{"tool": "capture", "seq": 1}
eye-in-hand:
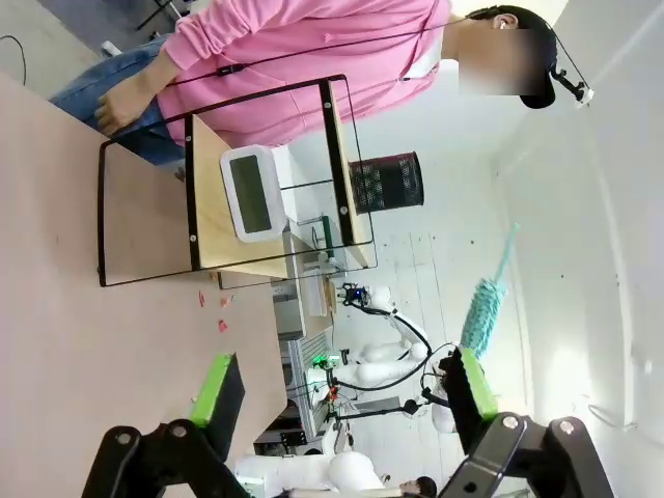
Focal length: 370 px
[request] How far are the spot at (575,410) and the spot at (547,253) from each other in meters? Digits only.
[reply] 1.49
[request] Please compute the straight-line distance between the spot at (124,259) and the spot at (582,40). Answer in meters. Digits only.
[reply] 2.81
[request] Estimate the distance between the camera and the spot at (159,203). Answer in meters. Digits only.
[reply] 0.62
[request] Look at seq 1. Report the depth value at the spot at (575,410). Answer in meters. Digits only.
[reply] 2.69
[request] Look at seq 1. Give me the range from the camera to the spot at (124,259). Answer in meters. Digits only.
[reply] 0.50
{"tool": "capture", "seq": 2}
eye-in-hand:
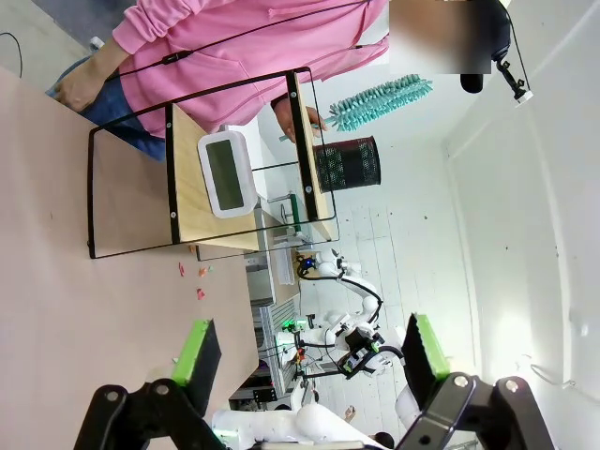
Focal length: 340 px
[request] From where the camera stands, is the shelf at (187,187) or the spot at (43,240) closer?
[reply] spot at (43,240)
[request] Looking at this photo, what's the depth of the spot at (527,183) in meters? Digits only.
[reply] 2.36
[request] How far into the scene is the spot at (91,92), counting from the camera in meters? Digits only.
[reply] 0.49
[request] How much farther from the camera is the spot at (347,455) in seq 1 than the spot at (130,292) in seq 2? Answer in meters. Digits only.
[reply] 0.46
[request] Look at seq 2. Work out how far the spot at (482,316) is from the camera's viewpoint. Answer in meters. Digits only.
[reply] 3.70
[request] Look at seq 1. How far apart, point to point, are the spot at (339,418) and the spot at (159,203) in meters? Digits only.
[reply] 2.68
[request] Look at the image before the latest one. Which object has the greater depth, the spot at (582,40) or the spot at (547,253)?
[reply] spot at (547,253)
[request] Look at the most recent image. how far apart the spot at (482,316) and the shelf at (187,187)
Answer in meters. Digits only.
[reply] 4.12
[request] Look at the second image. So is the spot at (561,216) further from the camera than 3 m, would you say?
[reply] No.
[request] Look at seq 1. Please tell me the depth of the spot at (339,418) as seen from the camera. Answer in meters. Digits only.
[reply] 2.90
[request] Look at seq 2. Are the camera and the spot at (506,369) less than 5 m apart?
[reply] Yes.
